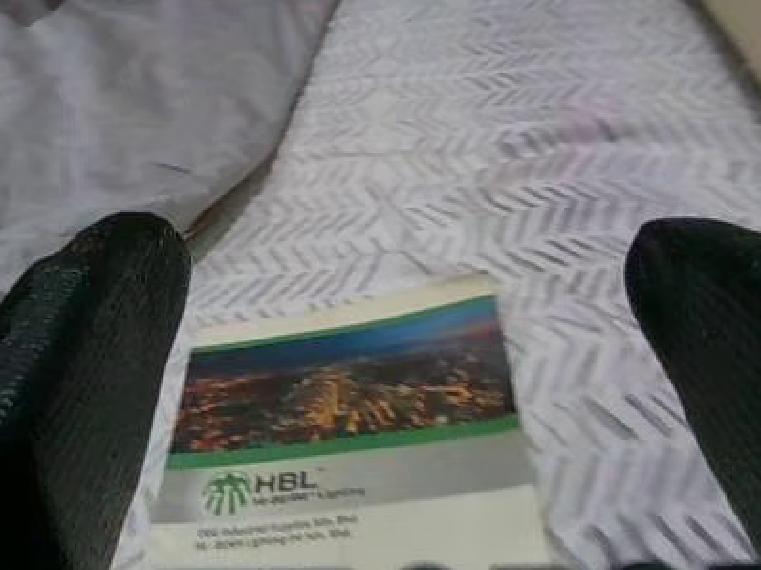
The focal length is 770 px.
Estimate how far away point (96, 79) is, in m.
0.869
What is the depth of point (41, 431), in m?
0.062
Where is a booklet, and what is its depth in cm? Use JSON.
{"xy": [350, 435], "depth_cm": 43.2}
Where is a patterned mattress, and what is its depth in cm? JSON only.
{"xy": [511, 108], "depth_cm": 69.2}
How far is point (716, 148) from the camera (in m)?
0.582
